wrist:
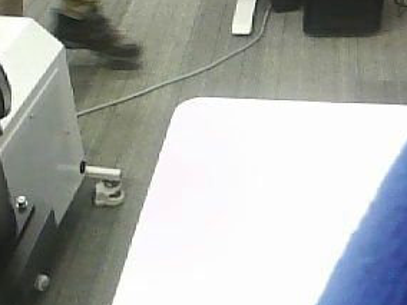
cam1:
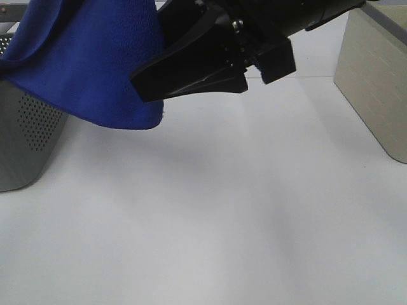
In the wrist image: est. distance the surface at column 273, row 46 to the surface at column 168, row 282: 172cm
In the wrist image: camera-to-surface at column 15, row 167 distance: 124cm
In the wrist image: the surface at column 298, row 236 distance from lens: 56cm
